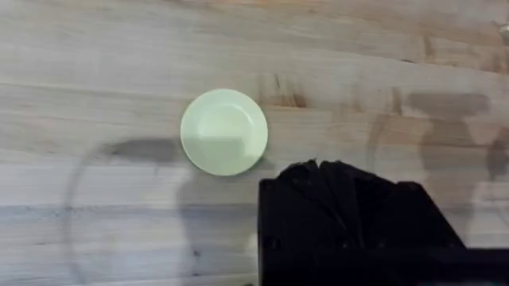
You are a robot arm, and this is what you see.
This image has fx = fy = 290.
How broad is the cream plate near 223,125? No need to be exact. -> 5in.
